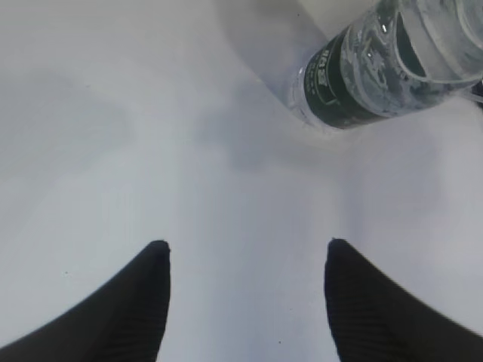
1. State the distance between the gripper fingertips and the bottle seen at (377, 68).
About 0.115 m straight-line.
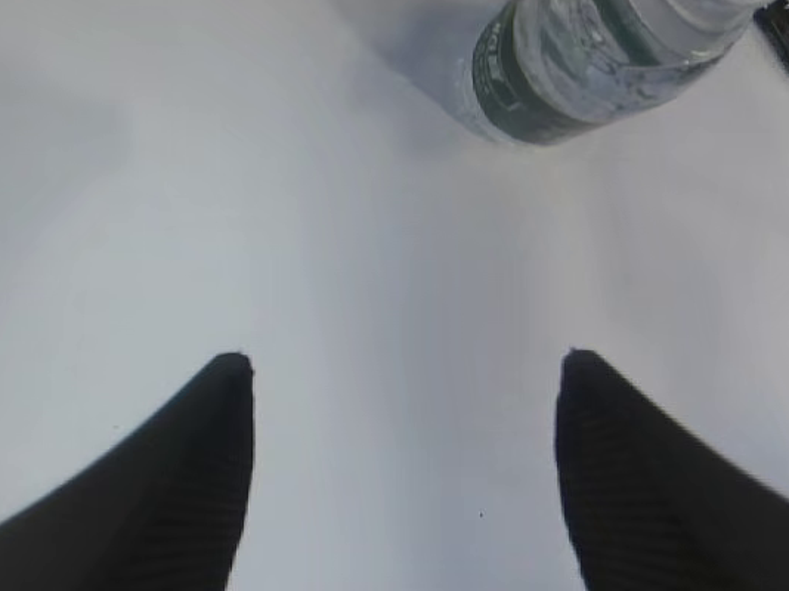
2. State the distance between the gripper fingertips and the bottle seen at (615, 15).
About 0.124 m straight-line.
